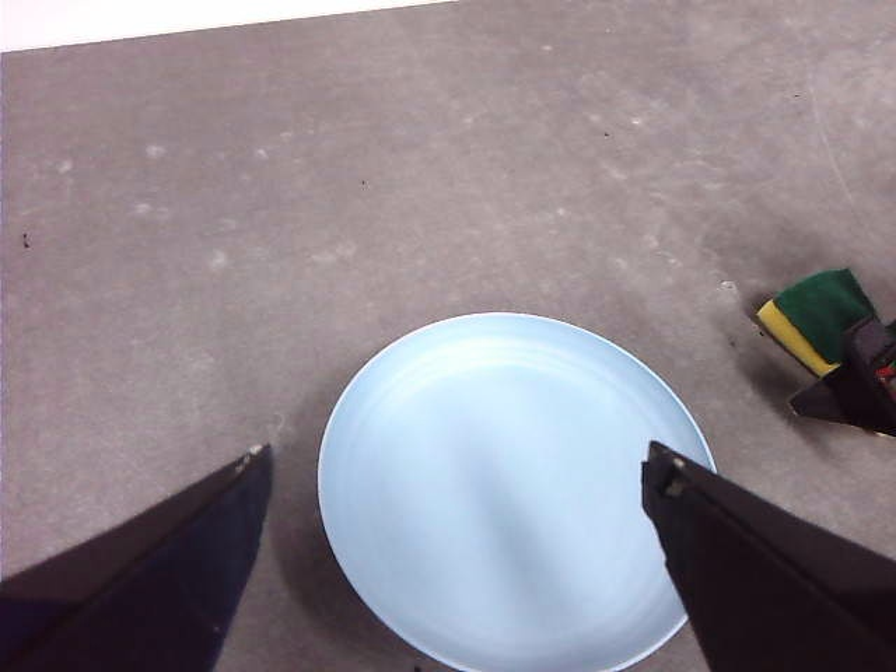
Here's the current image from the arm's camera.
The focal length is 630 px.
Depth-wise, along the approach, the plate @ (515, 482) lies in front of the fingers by 172 mm.
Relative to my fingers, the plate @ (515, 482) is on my right.
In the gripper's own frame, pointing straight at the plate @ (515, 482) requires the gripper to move down.
